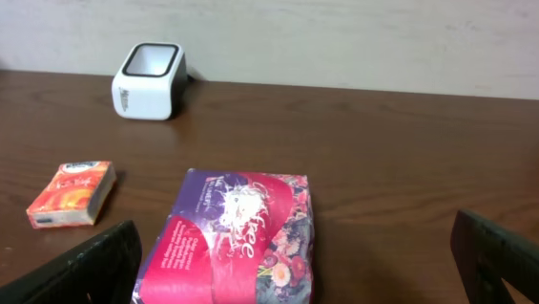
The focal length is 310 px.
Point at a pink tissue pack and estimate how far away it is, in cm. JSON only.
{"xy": [231, 254], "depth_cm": 21.3}
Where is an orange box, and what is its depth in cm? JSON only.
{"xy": [66, 206], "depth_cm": 27.8}
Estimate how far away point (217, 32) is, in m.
0.545
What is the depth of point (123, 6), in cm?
52.5
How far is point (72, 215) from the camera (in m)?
0.281
